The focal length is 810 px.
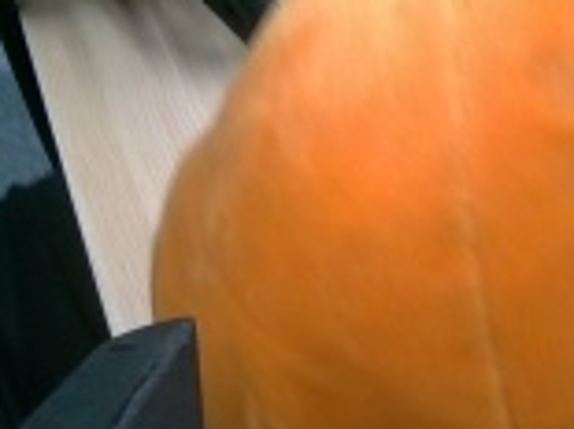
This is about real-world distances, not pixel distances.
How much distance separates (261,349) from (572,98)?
0.06 m

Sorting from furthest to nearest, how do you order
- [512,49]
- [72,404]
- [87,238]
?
1. [87,238]
2. [512,49]
3. [72,404]

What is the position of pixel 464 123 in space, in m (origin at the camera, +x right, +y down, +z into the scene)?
(0.023, -0.012, 0.105)

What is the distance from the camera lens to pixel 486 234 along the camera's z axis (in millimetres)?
106

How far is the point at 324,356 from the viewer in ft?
0.38

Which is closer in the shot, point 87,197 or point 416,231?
point 416,231

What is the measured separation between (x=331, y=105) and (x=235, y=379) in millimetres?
40

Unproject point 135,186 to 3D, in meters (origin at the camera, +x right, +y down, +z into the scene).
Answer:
(-0.052, -0.009, 0.296)

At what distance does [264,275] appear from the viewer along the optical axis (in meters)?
0.12

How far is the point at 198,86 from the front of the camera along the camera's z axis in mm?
337

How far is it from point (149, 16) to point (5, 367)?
16.2 centimetres

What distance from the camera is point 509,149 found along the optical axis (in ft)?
0.34

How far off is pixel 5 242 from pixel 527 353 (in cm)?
31.5

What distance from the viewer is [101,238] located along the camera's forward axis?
279 millimetres

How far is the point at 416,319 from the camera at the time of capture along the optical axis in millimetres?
109

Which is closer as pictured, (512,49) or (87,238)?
(512,49)

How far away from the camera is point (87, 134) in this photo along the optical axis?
12.60 inches

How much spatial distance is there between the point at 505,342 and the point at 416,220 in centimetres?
2.1

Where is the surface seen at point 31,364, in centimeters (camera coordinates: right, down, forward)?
(-10.1, 6.1, 33.4)

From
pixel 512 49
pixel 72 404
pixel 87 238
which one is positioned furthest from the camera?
pixel 87 238

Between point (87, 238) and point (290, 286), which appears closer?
point (290, 286)

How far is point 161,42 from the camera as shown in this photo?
0.36 m

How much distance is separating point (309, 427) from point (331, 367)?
0.01 metres
